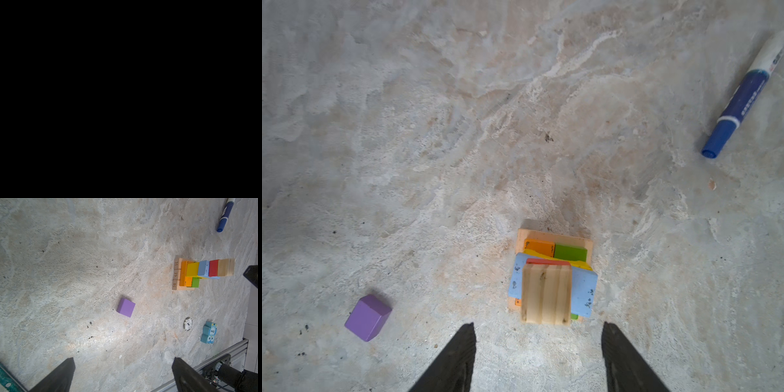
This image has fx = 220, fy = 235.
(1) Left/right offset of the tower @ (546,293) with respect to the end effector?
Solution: 0.7 cm to the right
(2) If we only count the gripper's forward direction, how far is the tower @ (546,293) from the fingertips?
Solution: 3.2 cm
